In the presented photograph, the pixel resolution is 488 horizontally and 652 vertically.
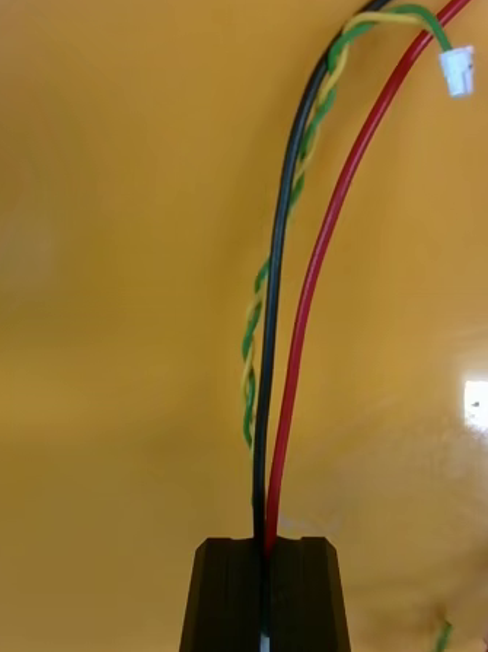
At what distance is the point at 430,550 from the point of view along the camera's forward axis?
0.135 m

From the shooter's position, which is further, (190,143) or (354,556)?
(354,556)

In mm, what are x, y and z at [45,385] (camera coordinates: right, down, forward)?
(-38, 11, 115)

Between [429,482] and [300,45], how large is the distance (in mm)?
92

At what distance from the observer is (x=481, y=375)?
0.110 m

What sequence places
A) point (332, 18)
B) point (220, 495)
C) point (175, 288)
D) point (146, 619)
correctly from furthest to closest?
point (146, 619)
point (220, 495)
point (175, 288)
point (332, 18)

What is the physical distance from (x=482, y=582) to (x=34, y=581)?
0.107 m

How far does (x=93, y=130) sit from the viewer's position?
0.090 m

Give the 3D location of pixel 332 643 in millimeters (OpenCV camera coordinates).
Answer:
(13, 45, 86)

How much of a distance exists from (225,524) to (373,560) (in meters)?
0.036

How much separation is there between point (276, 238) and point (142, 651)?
120 millimetres

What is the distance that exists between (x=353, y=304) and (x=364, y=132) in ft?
0.102

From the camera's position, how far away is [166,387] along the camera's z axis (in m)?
0.114

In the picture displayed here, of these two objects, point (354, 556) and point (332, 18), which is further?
point (354, 556)

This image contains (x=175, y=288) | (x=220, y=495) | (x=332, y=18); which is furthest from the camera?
(x=220, y=495)

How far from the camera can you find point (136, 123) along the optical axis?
0.089m

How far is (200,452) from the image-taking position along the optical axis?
0.401ft

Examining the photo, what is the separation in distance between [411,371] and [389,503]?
0.035m

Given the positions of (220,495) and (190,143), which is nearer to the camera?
(190,143)

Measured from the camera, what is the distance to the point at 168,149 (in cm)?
9.1

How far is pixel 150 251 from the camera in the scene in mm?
100

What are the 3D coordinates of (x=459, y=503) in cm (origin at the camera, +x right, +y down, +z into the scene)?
(4.7, 3.9, 12.7)

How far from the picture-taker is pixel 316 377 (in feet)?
0.367
